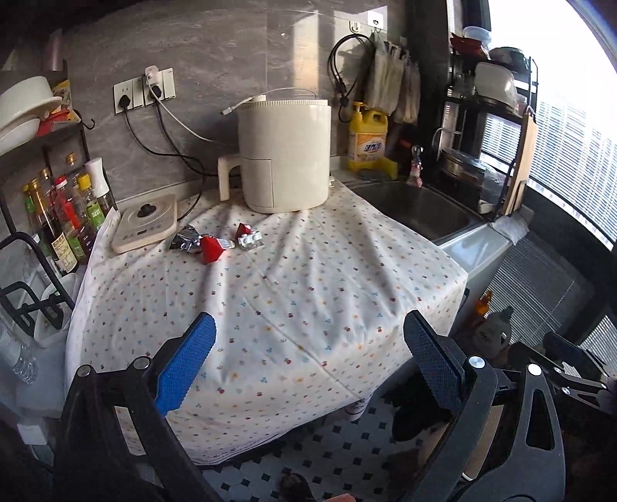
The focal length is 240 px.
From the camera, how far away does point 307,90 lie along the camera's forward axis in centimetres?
61.3

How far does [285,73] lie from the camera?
0.554 m

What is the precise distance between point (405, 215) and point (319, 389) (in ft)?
2.157

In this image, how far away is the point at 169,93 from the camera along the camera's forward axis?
0.442 meters

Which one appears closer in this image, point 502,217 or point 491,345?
point 502,217

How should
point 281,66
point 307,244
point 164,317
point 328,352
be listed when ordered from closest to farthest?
point 328,352
point 164,317
point 307,244
point 281,66

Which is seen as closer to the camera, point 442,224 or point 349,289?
point 349,289

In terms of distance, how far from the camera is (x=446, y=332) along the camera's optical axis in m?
0.430

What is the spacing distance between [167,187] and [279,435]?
68.2cm

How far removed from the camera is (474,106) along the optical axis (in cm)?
50.5

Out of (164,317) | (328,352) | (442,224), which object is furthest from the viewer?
(442,224)

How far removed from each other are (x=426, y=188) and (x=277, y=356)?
69.5cm

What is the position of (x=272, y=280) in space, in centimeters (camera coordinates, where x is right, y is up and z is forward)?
(-5.6, -5.3, 37.0)

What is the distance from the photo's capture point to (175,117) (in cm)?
49.5

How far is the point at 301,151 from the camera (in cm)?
45.7

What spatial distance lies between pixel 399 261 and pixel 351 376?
0.212m

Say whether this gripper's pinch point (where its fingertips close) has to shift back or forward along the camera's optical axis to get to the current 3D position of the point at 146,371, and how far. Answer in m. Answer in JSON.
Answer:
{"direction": "back", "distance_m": 0.072}

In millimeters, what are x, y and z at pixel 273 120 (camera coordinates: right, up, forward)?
(-65, 243, 405)

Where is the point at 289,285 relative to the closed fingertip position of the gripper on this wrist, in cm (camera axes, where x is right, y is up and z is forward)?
(-2.8, -2.3, 23.3)

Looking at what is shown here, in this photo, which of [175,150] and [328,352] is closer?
[328,352]

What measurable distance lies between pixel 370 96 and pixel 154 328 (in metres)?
0.828

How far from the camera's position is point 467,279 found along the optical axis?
393 millimetres

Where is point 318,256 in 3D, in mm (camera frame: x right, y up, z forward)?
(19, -16, 418)

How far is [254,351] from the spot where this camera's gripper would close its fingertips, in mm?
180

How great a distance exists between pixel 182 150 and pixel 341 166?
0.524 metres

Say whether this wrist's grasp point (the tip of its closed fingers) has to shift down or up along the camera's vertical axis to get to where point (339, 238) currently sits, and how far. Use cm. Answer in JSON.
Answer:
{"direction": "up", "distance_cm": 5.2}

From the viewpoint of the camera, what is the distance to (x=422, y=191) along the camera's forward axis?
0.705 meters
